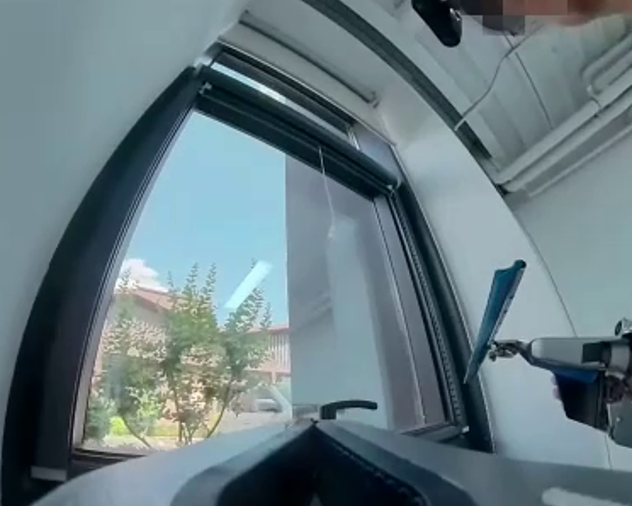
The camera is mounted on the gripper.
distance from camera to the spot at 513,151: 1.816 m
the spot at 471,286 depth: 0.606 m
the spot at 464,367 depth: 0.512 m
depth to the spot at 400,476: 0.053 m
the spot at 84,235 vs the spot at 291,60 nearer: the spot at 84,235
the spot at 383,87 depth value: 1.254 m
